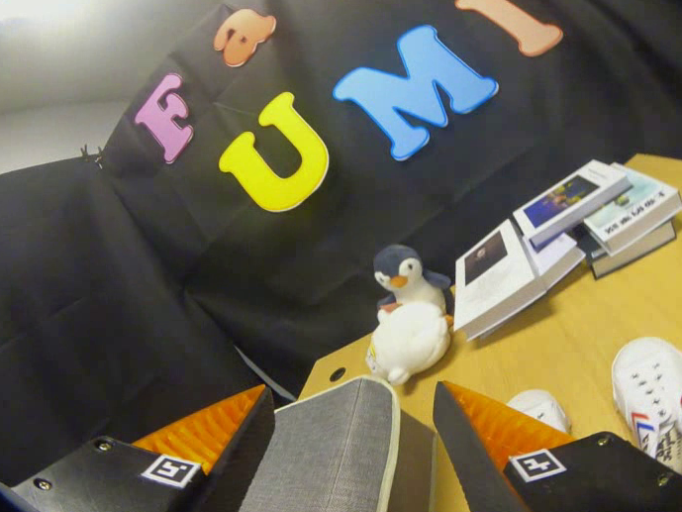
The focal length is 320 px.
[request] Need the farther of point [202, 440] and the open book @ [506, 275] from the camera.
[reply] the open book @ [506, 275]
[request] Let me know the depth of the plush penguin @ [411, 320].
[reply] about 569 mm
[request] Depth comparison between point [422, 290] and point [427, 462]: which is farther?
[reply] point [422, 290]
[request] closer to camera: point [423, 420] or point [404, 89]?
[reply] point [423, 420]
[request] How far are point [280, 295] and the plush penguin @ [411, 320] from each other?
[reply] about 582 mm
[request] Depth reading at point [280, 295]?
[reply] about 1050 mm
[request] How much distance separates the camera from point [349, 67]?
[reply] about 745 mm
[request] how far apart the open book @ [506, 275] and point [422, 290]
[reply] about 193 mm
